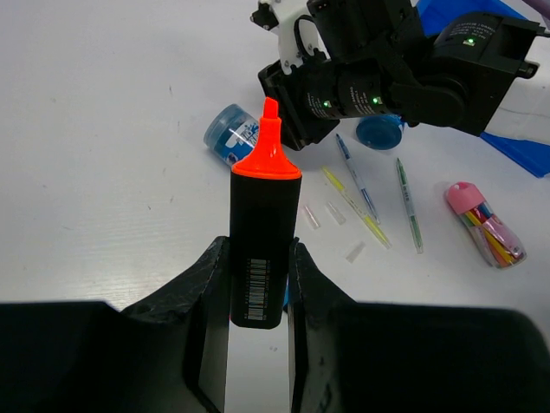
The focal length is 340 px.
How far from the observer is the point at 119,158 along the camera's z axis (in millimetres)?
414

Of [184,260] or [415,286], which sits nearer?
[184,260]

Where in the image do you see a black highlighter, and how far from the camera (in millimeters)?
[262,232], 134 millimeters

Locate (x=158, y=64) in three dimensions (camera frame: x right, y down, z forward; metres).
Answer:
(-0.162, -0.196, 0.470)

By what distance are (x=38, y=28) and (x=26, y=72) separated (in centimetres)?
7.1

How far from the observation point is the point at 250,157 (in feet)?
0.42

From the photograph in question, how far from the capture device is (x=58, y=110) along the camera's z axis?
0.41 m

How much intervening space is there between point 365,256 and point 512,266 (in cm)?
24.1

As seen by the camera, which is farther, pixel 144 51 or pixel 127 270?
pixel 144 51

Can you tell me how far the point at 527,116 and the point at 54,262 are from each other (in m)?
0.45

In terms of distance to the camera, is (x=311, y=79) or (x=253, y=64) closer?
(x=311, y=79)

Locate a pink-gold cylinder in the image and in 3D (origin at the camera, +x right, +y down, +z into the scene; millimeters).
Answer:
(485, 225), at (294, 26, 470)

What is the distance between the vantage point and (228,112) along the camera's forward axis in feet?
1.31

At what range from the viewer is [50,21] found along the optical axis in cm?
45.2

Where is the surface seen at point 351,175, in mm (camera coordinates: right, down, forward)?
(108, -44, 485)

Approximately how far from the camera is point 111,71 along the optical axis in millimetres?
450

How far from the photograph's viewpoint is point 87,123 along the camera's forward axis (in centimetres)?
41.9

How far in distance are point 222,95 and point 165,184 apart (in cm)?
15.3

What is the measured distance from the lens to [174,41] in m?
0.49
